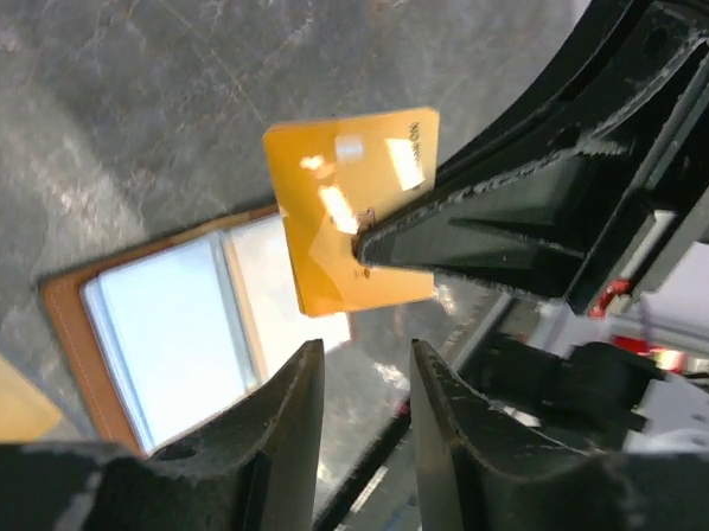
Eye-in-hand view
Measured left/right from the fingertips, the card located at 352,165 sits 0.5cm to the left.
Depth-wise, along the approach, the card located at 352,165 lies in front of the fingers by 5.6cm.
